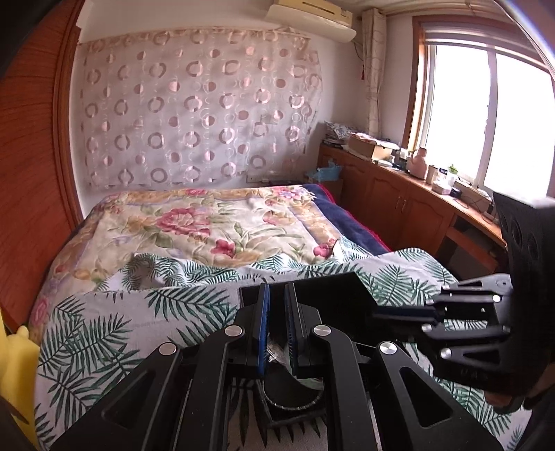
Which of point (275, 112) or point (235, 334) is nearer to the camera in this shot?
point (235, 334)

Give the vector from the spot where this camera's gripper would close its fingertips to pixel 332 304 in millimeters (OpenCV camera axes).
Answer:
(61, 40, 92)

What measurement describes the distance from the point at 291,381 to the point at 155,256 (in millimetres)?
634

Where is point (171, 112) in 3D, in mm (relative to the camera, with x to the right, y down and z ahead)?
(-886, -1044, 1416)

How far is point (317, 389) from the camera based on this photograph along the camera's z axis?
15.0cm

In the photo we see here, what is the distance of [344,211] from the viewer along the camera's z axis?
3.901 feet

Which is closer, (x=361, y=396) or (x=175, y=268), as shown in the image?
(x=361, y=396)

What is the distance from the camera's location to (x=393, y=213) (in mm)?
1378

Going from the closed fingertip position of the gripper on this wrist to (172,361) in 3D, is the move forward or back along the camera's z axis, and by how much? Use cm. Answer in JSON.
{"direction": "back", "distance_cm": 7.2}

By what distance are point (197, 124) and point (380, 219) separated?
1700 mm

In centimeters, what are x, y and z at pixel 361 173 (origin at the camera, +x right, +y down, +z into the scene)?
(69.9, -52.4, 162.7)

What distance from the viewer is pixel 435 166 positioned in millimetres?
1182

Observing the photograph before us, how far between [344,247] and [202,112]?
5.189 ft

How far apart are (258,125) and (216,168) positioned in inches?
21.60

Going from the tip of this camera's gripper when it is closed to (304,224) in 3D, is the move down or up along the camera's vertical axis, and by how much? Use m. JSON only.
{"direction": "up", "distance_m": 0.089}

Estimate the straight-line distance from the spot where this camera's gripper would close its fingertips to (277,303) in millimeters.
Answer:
81

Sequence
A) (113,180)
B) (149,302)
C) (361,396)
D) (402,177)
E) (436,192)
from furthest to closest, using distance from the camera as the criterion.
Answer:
(113,180) > (402,177) > (436,192) > (149,302) > (361,396)

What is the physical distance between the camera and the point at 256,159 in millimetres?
1937

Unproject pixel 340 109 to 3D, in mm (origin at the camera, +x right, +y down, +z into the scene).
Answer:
(678, -1356, 1914)

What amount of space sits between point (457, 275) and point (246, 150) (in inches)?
83.20

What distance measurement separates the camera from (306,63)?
153.3cm

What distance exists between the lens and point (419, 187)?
1141 mm

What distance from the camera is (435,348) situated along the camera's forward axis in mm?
96

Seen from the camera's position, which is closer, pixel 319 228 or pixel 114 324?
pixel 114 324

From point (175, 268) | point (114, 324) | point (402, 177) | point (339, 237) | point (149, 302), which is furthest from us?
point (402, 177)

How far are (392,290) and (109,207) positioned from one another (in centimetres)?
124.6

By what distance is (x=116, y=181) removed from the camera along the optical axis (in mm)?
1508
